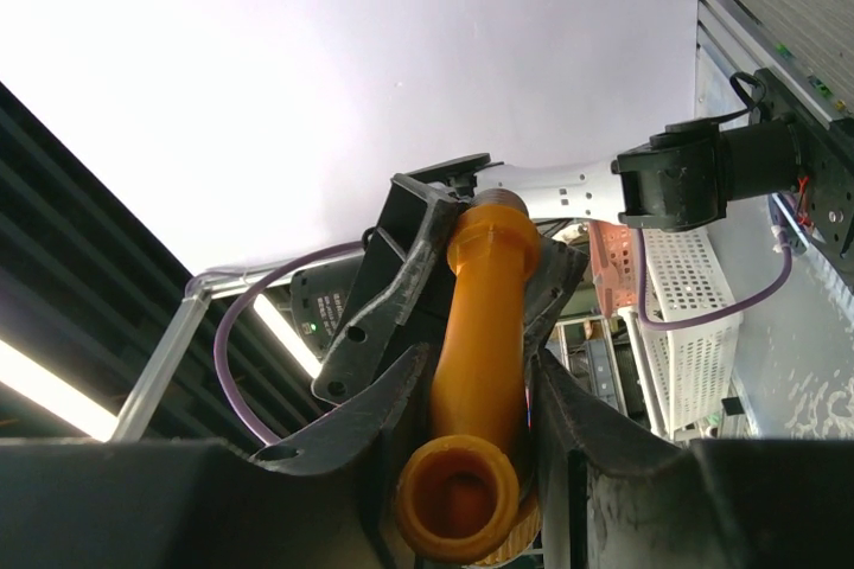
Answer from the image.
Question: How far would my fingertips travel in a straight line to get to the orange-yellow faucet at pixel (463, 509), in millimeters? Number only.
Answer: 59

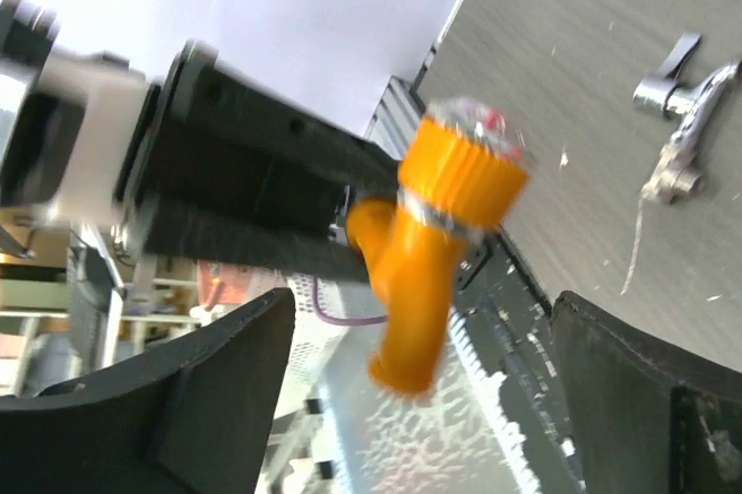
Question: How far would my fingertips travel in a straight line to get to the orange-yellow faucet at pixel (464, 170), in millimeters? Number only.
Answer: 41

